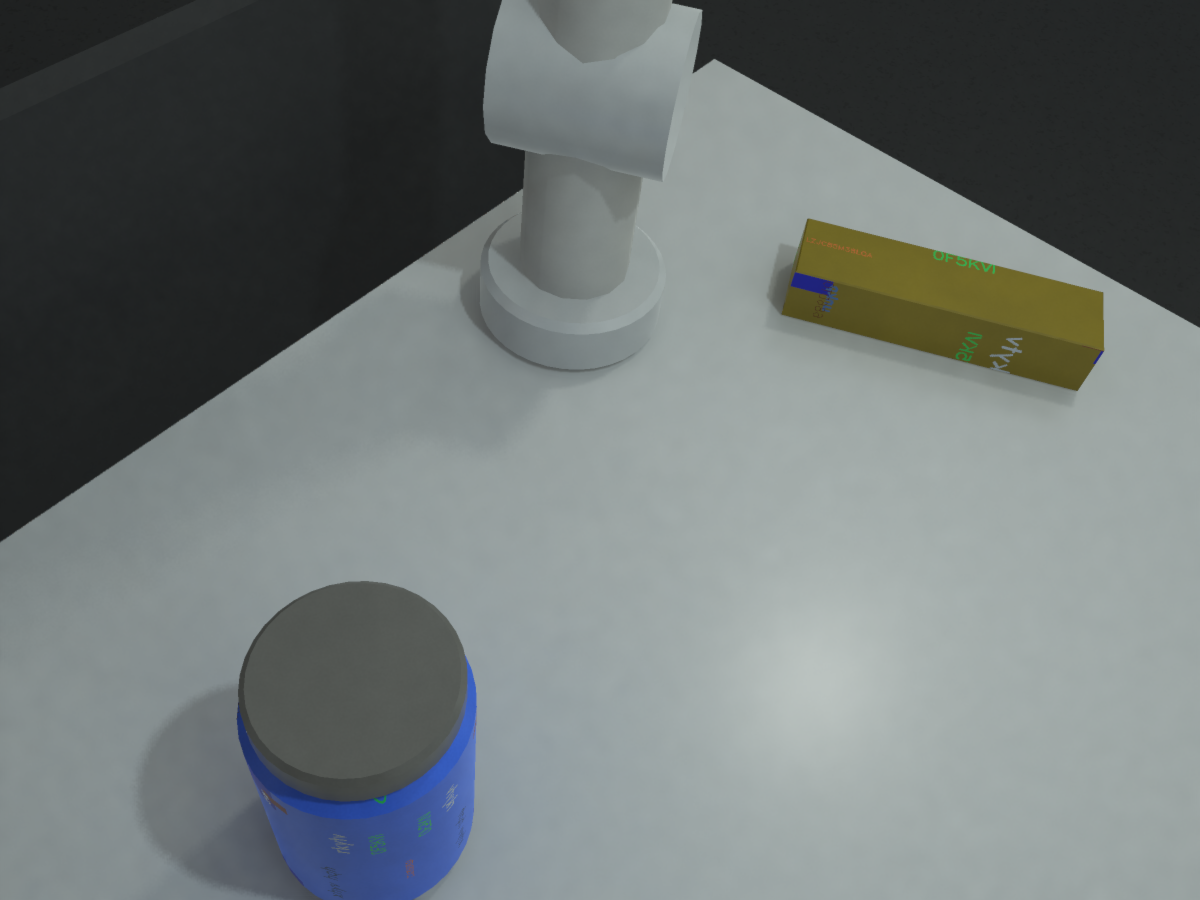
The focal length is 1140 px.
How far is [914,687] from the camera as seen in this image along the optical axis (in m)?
0.509

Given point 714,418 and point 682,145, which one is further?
point 682,145

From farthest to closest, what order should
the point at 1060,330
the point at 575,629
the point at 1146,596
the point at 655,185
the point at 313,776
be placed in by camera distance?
the point at 655,185 → the point at 1060,330 → the point at 1146,596 → the point at 575,629 → the point at 313,776

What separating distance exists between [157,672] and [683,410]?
281 millimetres

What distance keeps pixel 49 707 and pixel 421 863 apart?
17.9 centimetres

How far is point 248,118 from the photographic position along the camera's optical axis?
0.616 metres

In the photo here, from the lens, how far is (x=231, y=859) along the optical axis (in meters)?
0.436

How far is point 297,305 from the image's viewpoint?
743mm

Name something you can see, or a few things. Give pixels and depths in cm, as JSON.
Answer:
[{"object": "box", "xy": [946, 305], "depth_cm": 61.1}]

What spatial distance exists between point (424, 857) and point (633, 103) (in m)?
0.309

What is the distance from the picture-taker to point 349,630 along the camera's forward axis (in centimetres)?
36.2

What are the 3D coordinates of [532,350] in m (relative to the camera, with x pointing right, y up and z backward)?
(-0.035, 0.052, -0.592)

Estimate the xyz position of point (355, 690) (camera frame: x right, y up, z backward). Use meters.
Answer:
(-0.075, -0.074, -0.350)

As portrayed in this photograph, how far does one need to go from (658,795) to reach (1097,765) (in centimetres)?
19.4

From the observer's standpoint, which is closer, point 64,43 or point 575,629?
point 575,629

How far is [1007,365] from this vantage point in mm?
628

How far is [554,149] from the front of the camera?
1.667 feet

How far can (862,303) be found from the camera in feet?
2.037
